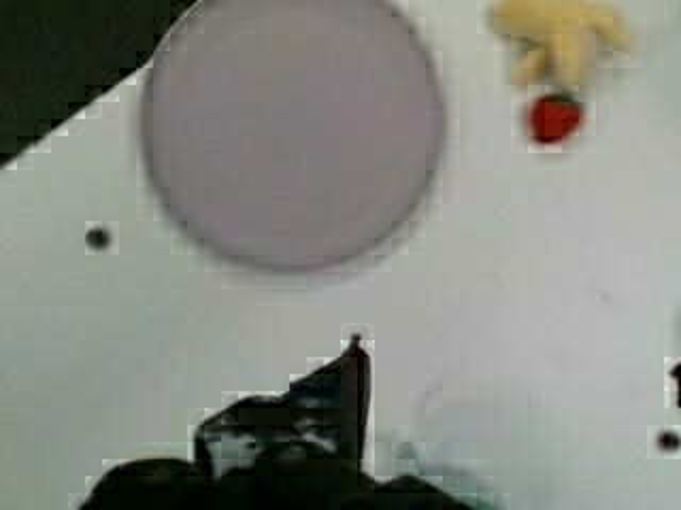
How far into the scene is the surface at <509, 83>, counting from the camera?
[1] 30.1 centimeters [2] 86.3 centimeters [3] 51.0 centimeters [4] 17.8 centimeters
3
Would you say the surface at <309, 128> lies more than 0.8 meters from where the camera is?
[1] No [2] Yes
1
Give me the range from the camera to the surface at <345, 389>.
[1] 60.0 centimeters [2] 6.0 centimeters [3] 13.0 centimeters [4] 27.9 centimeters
3
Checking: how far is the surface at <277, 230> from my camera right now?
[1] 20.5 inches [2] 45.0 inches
1
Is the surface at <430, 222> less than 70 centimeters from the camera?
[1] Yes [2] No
1
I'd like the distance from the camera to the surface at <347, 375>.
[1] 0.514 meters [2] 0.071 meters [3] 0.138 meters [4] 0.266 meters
3
